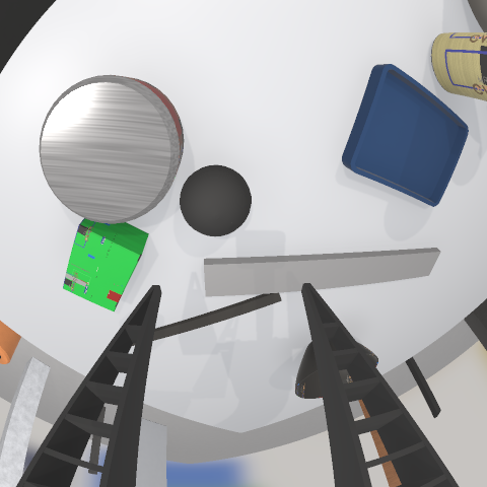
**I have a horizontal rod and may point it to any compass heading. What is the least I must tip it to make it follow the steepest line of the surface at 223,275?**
around 0 deg

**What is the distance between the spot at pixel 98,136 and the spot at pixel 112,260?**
around 8.2 cm

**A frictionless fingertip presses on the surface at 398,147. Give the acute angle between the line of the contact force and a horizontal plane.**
around 90 deg

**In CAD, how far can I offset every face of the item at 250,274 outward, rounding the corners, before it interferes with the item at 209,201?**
around 3.8 cm

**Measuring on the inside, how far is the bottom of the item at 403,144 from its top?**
around 1.0 cm

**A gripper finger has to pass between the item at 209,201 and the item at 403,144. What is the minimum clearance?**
around 7.2 cm

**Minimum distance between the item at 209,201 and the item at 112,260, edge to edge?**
around 3.8 cm

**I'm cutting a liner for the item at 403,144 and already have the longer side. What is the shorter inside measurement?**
around 7.6 cm

